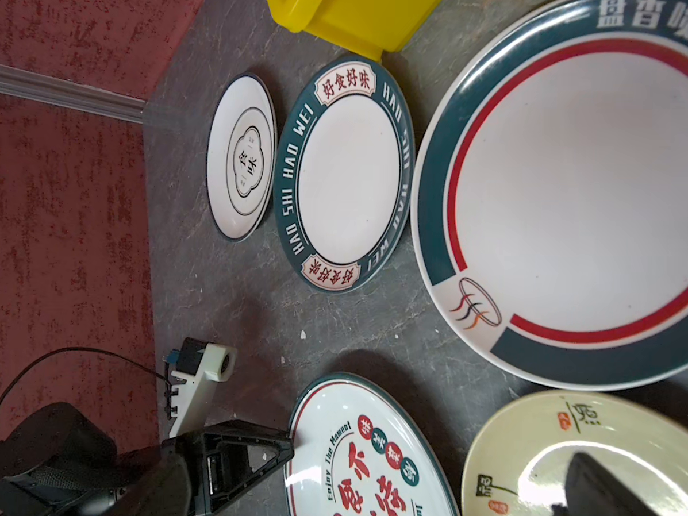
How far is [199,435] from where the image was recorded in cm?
34.4

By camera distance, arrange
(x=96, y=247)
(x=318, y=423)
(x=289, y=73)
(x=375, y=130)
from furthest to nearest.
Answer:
(x=96, y=247)
(x=289, y=73)
(x=318, y=423)
(x=375, y=130)

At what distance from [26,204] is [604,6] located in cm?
89.4

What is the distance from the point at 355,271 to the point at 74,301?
2.218 feet

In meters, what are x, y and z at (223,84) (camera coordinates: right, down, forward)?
(-0.159, -0.219, 0.536)

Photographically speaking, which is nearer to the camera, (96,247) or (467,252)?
(467,252)

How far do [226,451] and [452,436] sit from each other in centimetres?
20.5

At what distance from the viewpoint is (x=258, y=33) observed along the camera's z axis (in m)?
0.462

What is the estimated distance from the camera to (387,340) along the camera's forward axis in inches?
11.85

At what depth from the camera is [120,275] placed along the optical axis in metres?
0.807

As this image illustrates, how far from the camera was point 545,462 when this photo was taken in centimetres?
19.8

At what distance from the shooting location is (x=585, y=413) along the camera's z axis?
178 millimetres

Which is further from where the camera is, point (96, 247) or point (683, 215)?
point (96, 247)

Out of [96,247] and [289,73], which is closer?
[289,73]

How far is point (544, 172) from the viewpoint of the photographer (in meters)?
0.203

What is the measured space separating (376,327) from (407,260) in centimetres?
6.0

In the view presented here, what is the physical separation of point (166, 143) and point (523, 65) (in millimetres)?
670

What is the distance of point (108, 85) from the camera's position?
2.688 feet

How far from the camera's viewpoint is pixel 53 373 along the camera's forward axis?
0.713 metres

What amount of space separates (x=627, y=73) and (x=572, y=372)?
13.5 cm

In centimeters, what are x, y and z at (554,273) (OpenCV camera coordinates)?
(11.3, 0.8, 19.8)

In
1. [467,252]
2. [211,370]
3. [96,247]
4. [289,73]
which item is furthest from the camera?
[96,247]

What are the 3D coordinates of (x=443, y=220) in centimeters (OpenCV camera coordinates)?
(6.6, -2.3, 24.8)
